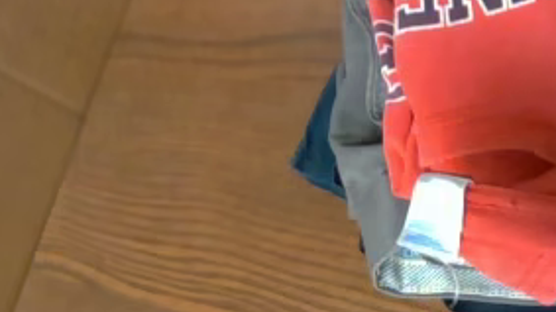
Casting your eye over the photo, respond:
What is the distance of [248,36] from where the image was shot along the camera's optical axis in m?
0.537

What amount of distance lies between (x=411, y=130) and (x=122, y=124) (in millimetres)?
330

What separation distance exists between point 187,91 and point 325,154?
17.7 centimetres

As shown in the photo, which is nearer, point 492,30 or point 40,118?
point 492,30

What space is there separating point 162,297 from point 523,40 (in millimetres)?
324

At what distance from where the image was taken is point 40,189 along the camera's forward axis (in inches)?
22.00

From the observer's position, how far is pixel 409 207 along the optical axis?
292 millimetres

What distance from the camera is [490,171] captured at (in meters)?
0.261

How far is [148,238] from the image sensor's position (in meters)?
0.508

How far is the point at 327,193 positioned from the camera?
44.9 centimetres

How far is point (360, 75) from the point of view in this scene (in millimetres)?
345

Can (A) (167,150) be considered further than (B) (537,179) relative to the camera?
Yes

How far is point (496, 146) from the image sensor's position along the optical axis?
0.261 metres

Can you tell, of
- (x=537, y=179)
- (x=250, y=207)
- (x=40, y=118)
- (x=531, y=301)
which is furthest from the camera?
(x=40, y=118)

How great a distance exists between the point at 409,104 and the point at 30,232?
38.4cm

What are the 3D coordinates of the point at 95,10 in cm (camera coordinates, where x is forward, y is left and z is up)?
(58.9, 15.5, 12.3)

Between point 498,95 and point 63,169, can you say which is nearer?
point 498,95

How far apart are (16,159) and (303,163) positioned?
9.94 inches

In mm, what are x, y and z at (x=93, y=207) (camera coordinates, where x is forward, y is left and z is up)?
(547, 151, -44)

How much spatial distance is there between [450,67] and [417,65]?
15 mm

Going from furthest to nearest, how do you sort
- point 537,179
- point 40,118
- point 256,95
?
point 40,118, point 256,95, point 537,179

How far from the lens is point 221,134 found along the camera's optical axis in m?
0.513

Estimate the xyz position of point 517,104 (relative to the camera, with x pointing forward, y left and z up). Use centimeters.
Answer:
(26.3, -10.1, 2.2)
